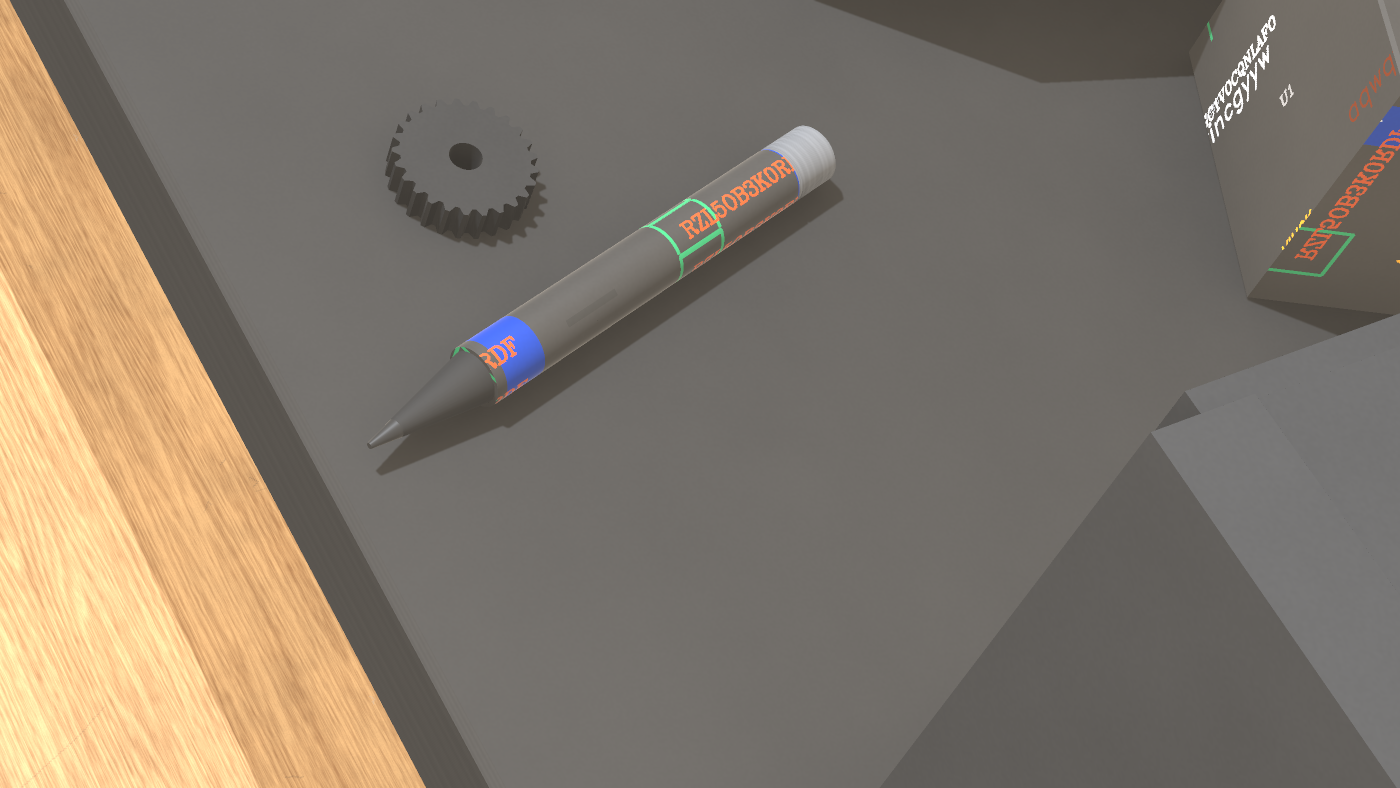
Range to the gear seen at (453, 188)? (in inches) Tell me briefly. Roughly 20.5in from the viewpoint.
Find the distance between the gear seen at (453, 188) and the spot at (280, 283). (in inches) Tell me briefly. Roughly 1.6in.
From the camera's point of view, is the marker seen at (617, 282) more than 10in away? Yes.
Depth reading at the spot at (758, 222)? (in inches) Tell me briefly. Roughly 21.2in from the viewpoint.
Can you estimate how far the spot at (1301, 684) is from the marker seen at (617, 282)? (in inches) Tell me briefly. Around 9.7in.
What depth would a depth sensor at the camera report for the spot at (1301, 684)? (in inches) Answer in a sentence. It's about 11.2in away.
How far back from the lens is the spot at (1133, 580)? (in inches) Tell me briefly. Close to 12.0in.
